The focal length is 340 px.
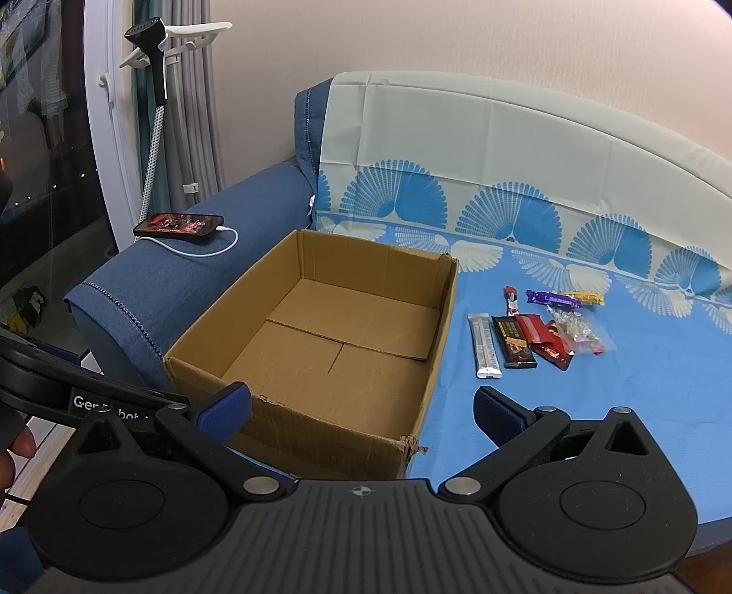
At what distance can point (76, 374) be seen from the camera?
104 mm

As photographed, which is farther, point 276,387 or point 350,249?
point 350,249

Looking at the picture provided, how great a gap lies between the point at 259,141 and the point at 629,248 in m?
1.18

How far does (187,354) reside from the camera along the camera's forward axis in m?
0.36

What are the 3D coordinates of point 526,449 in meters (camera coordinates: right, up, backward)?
(0.037, -0.033, -0.067)

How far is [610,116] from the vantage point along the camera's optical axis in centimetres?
57.2

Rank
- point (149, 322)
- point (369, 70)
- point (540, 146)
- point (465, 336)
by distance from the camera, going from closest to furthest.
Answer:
point (149, 322) → point (465, 336) → point (540, 146) → point (369, 70)

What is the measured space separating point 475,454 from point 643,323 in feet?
1.74

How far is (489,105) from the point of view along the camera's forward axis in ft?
2.16

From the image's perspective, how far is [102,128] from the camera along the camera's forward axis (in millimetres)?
781

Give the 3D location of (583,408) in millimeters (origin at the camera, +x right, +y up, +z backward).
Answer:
(331, -156, -421)

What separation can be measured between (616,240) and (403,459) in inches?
31.42

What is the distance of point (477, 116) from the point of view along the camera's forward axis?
26.75 inches

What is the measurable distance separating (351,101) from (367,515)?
87.0 centimetres

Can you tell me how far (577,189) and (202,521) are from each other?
89.3 centimetres

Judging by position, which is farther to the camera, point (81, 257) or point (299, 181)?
point (81, 257)

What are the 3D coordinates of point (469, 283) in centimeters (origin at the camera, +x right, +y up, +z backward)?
(21.8, 4.3, -68.0)

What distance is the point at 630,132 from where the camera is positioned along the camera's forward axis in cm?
56.6

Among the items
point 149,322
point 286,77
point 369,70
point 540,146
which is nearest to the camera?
point 149,322

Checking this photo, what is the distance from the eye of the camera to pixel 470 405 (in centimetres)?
44.1

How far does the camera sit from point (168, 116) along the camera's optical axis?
0.72 metres

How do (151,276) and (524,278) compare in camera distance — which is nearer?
(151,276)

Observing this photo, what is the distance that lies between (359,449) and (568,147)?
2.582ft
